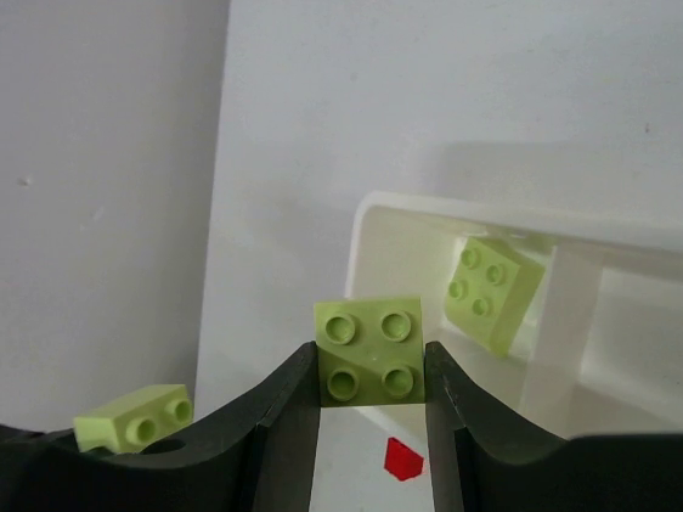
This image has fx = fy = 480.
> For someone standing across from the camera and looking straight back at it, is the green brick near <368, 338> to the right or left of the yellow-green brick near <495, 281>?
Right.
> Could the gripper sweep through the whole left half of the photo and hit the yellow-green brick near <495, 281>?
No.
